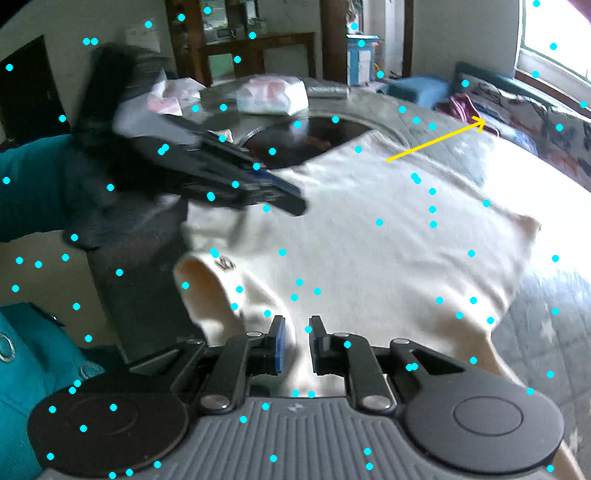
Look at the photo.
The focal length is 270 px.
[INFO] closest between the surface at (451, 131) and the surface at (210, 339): the surface at (210, 339)
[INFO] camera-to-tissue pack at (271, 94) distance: 45.1 cm
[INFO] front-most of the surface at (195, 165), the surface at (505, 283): the surface at (195, 165)
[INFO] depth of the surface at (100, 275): 24.4 cm
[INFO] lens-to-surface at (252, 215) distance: 27.6 cm
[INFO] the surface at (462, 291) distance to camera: 19.9 cm
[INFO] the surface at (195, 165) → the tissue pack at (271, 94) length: 37.5 cm
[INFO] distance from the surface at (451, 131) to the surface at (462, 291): 39.6 cm
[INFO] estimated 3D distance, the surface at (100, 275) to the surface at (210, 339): 17.3 cm
